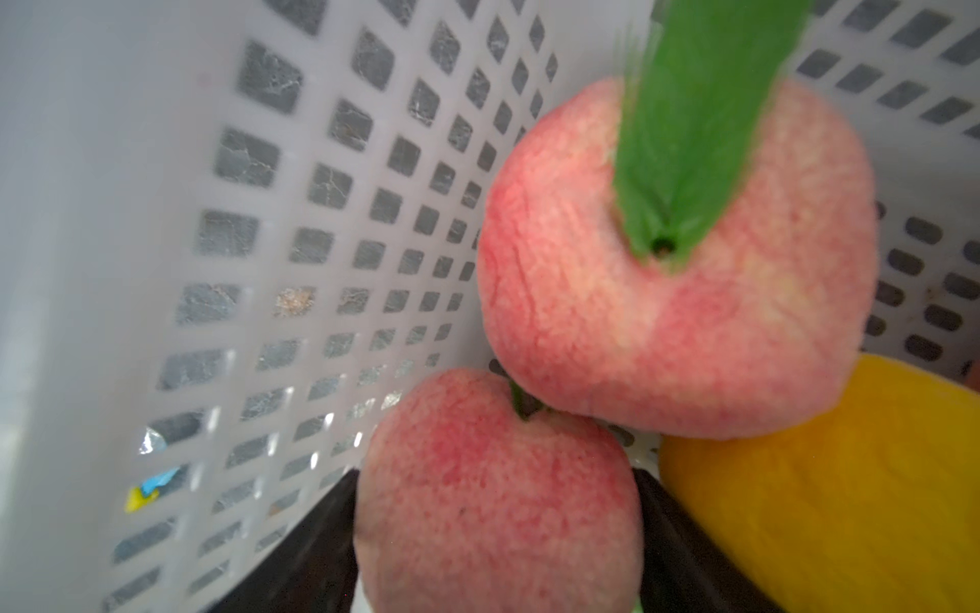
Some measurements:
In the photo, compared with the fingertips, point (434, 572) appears lower.
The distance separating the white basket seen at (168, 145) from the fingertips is 95 millimetres.
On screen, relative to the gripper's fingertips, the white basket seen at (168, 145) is higher.
